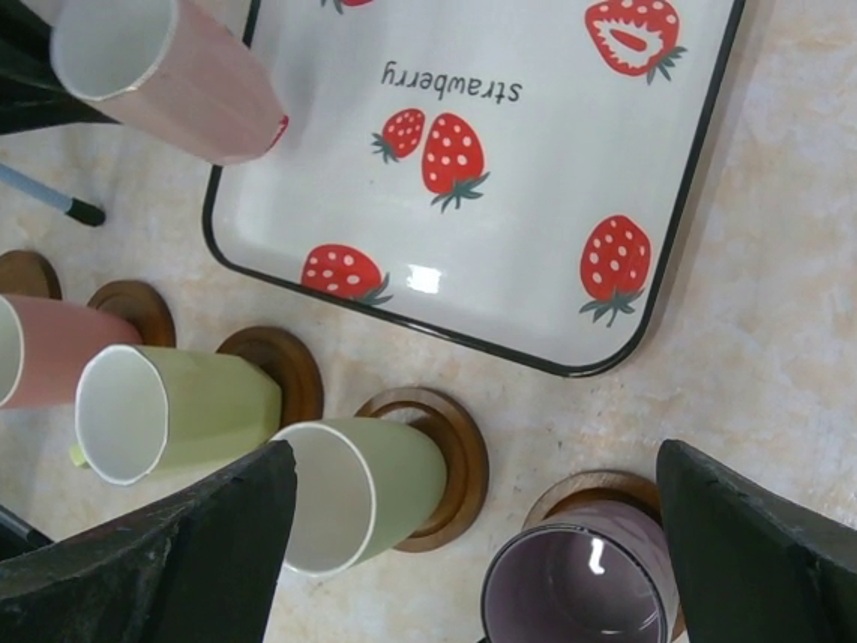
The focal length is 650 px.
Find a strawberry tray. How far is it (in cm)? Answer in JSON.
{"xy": [458, 202], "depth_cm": 43.0}
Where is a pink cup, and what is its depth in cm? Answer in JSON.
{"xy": [26, 338], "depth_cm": 43.8}
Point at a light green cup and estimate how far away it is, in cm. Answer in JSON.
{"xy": [176, 406], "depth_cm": 37.4}
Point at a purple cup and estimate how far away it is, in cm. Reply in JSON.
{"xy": [578, 582], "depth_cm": 38.5}
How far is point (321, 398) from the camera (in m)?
0.473
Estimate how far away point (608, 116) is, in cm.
39.0
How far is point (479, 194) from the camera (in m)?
0.424
